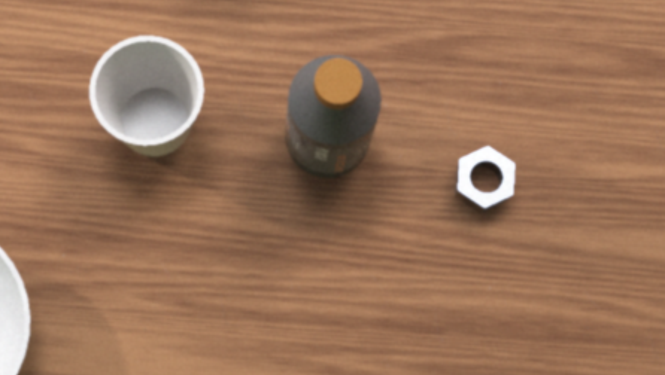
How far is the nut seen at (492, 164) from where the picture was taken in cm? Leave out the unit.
100.6
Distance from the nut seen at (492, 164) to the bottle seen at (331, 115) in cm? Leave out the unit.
15.7
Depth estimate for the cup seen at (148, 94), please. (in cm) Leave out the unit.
101.4
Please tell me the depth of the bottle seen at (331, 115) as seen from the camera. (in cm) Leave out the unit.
90.3
